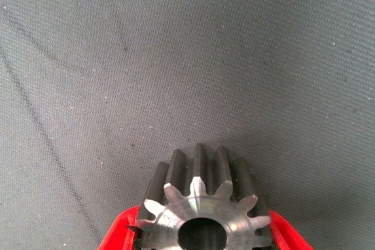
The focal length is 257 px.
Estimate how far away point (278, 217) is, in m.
0.083
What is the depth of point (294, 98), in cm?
8.5
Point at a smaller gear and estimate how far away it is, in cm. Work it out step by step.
Position in the image: (200, 232)
Opposite edges: (142, 233), (257, 200)
Size in the image = √((257 - 142)² + (233 - 200)²) = 120 px
True size ≈ 3.6 cm
Distance = focal length · true size / size in the image = 257 · 3.6 / 120 = 7.7 cm
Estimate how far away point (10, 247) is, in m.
0.130
